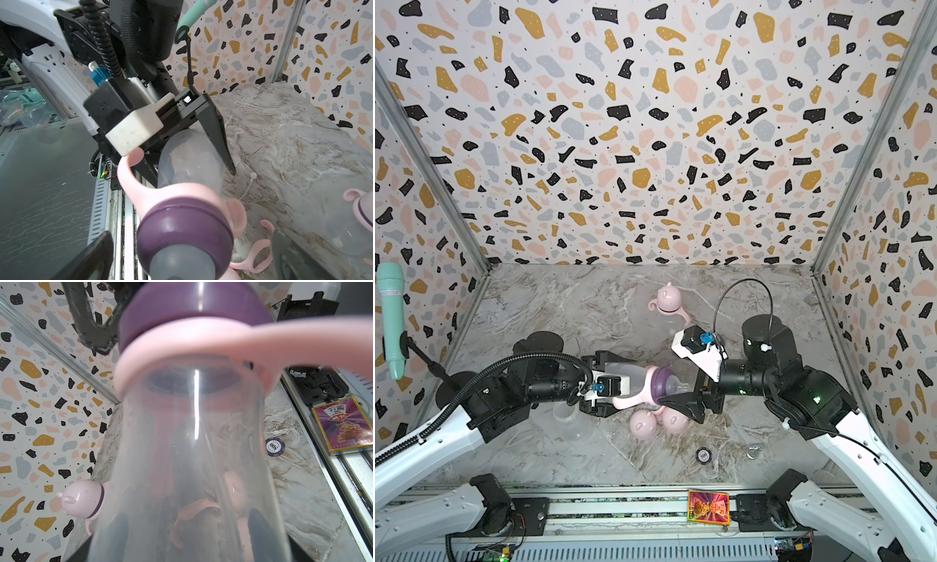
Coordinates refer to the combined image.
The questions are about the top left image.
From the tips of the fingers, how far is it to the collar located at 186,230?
15 mm
